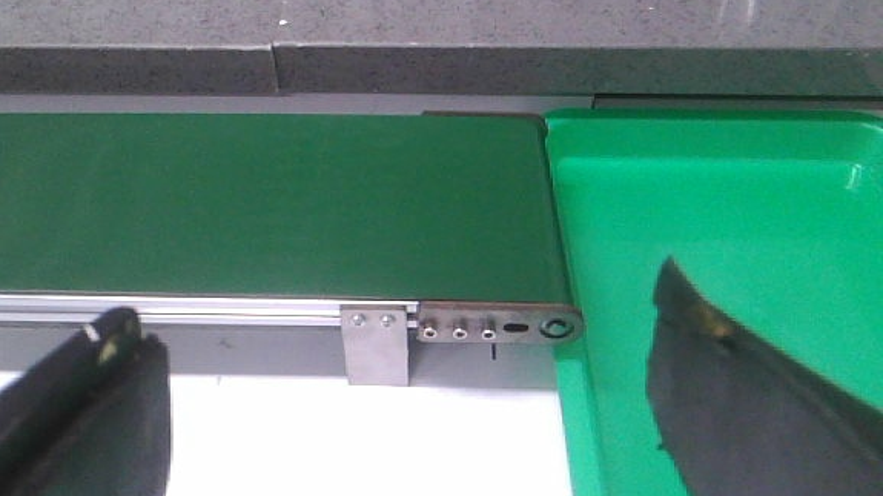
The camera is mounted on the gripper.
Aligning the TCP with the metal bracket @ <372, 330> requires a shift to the left.
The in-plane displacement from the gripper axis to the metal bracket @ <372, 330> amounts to 0.5 inches to the left and 6.0 inches down.
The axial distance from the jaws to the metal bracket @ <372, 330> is 9.1 inches.
